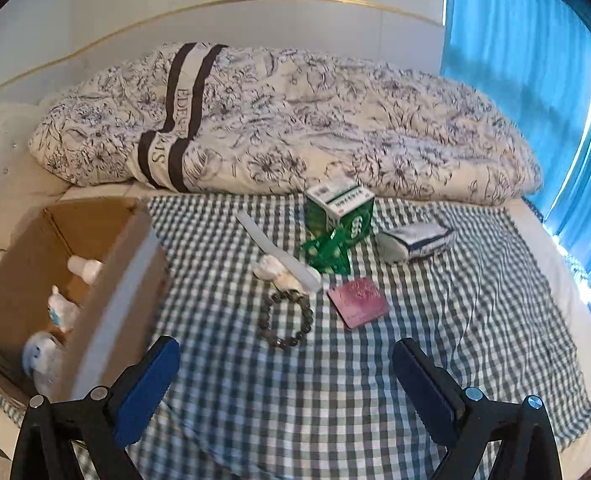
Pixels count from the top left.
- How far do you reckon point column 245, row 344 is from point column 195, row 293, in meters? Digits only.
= 0.110
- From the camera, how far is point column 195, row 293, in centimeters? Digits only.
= 34.0
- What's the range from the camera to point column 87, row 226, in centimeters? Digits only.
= 29.4
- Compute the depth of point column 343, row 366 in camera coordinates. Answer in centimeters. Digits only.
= 26.8
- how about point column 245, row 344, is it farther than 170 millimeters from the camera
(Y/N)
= Y
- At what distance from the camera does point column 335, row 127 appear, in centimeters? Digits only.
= 57.0
